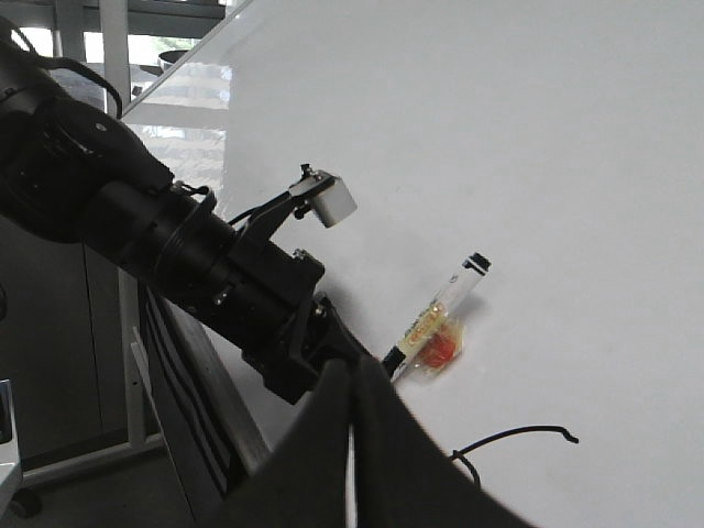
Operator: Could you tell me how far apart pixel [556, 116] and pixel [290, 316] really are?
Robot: ~26.0 cm
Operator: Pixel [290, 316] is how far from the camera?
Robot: ~31.2 cm
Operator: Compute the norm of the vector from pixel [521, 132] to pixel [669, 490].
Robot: ~26.8 cm
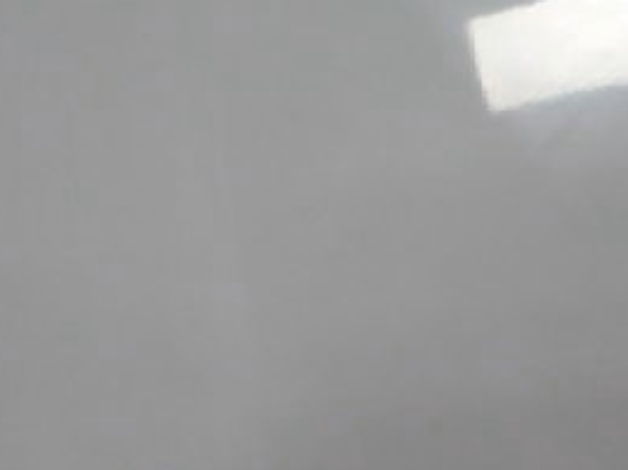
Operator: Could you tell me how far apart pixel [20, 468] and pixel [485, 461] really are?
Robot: ~10.9 cm
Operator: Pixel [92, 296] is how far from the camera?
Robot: ~27.9 cm
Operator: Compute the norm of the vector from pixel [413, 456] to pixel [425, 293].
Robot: ~3.4 cm
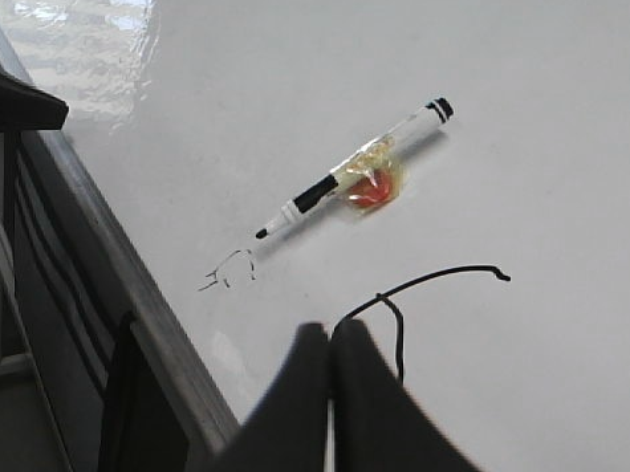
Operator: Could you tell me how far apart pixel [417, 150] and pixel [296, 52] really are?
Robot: ~15.2 cm
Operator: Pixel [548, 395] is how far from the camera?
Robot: ~29.5 cm
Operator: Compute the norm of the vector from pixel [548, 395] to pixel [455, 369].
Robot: ~4.4 cm
